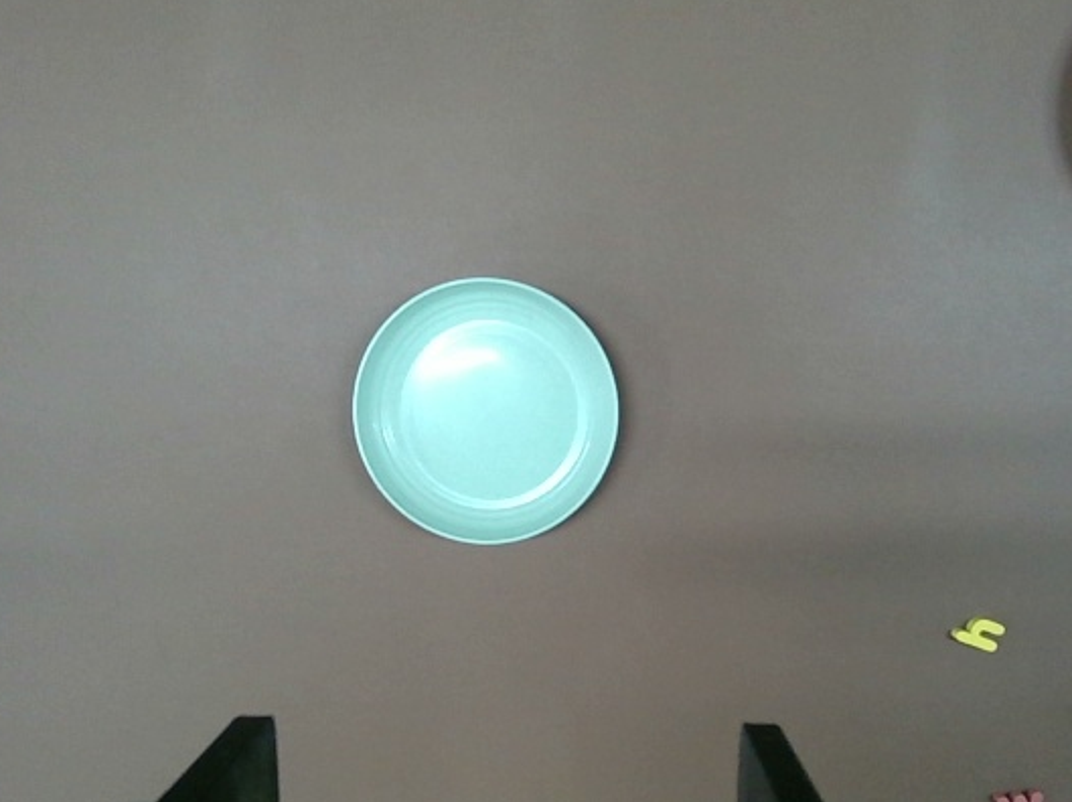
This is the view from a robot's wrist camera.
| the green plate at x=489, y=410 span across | 20.0 centimetres. |
